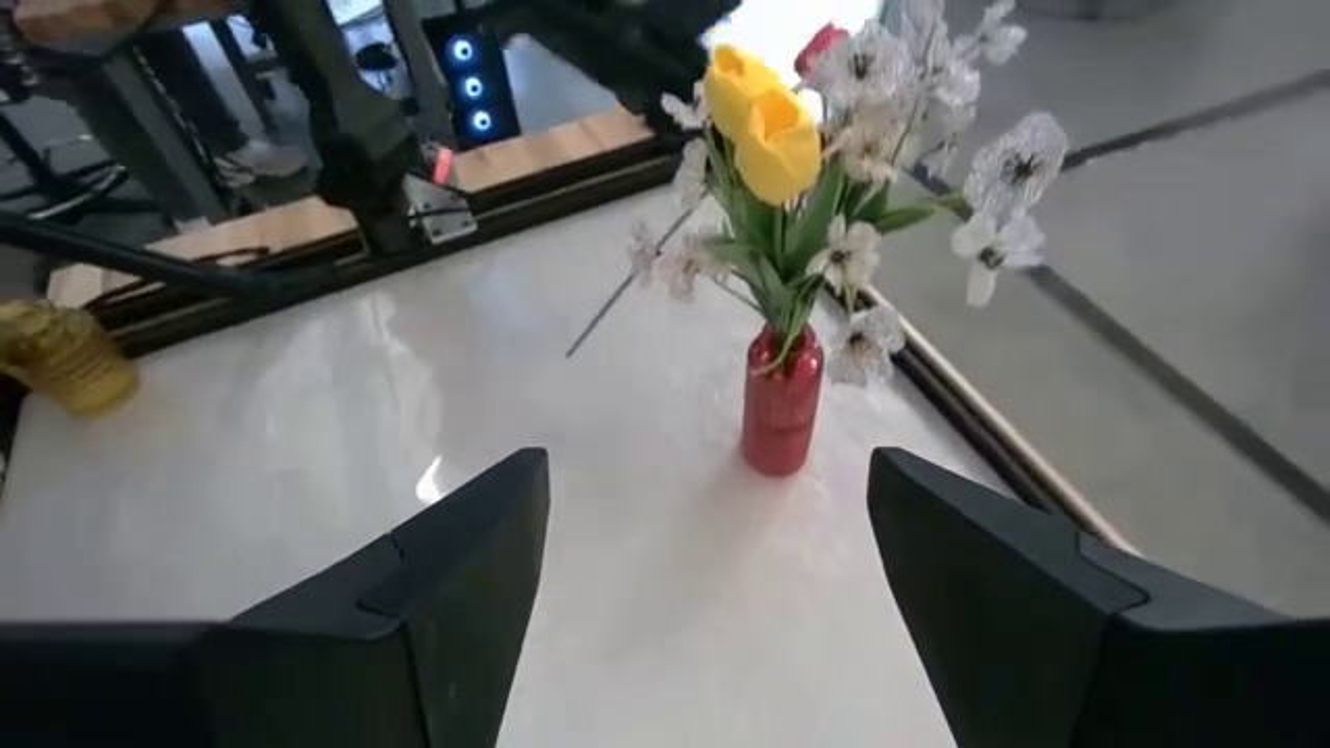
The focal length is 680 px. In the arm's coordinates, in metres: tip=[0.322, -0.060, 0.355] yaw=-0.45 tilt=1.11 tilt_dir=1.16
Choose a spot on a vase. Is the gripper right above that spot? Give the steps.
Vase: pixel (784, 406)
Spot straight below the gripper: below the image
Error right in the image ≈ 0.051 m
Error up in the image ≈ 0.231 m
Image right, in the arm's axes = (cos(yaw), sin(yaw)) = (cos(-0.45), sin(-0.45)) = (0.900, -0.435)
Image up, in the arm's axes = (-sin(yaw), cos(yaw)) = (0.435, 0.900)
Move = error right × image right + error up × image up = 0.051 × (0.900, -0.435) + 0.231 × (0.435, 0.900) = (0.146, 0.186) m
Target = tip + move = (0.322, -0.060) + (0.146, 0.186) = (0.468, 0.126) m
Distance to move = √(0.146² + 0.186²) = 0.236 m
Lined up (within 0.02 m)? 0.236 ≥ 0.02, so no
